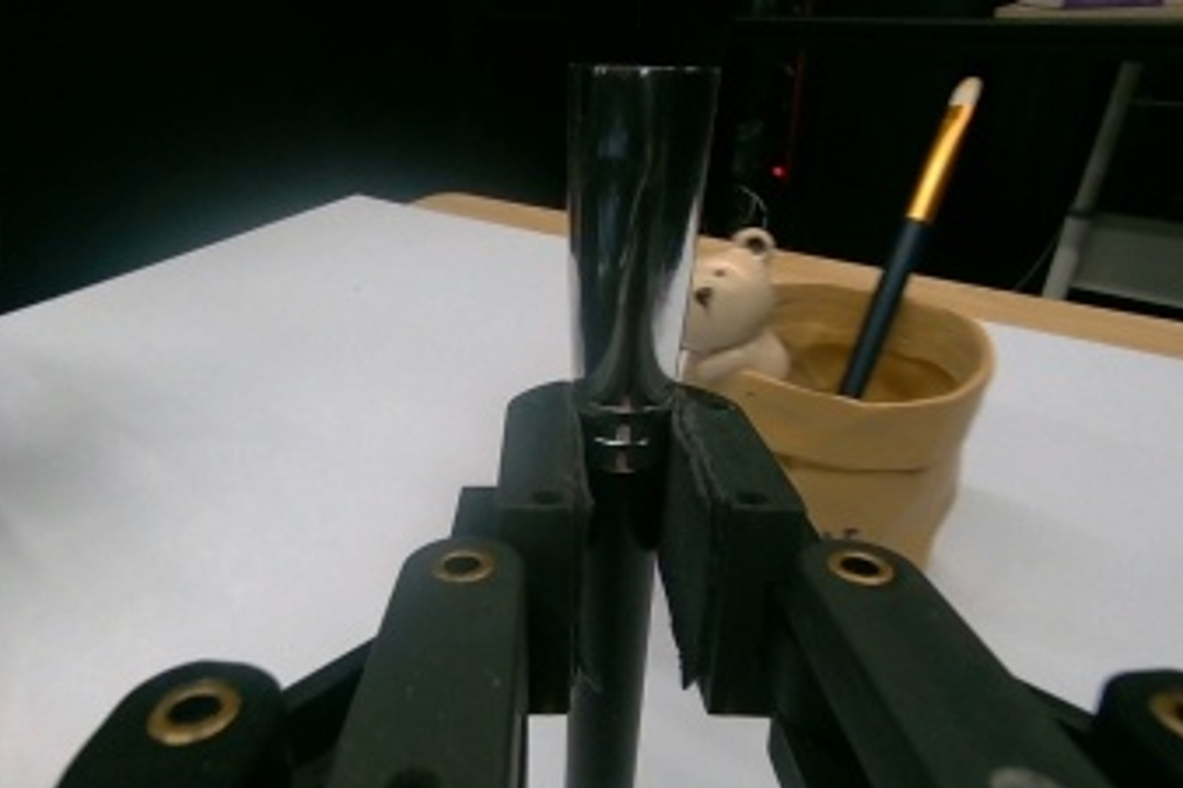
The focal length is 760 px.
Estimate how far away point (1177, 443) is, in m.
0.281
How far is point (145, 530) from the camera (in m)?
0.274
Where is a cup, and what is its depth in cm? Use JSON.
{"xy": [866, 450], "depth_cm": 17.8}
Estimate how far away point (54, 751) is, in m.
0.198
